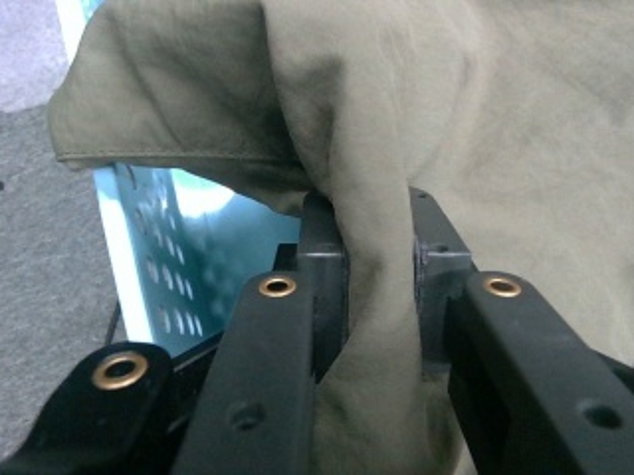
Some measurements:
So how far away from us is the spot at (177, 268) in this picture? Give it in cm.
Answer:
17.5 cm
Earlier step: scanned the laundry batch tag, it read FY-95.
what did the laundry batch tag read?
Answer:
The batch tag read FY-95.
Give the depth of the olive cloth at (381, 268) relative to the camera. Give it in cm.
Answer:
8.3 cm
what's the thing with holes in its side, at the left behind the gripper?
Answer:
It's a light blue plastic basket or bin.
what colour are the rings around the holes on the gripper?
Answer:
They're a brassy gold colour.
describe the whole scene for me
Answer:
A black two-jaw gripper is pinching a fold of olive-khaki fabric, which fills most of the right side of the view. Behind it on the left is a light blue plastic basket with holes in its side, sitting on a grey carpet-like surface.
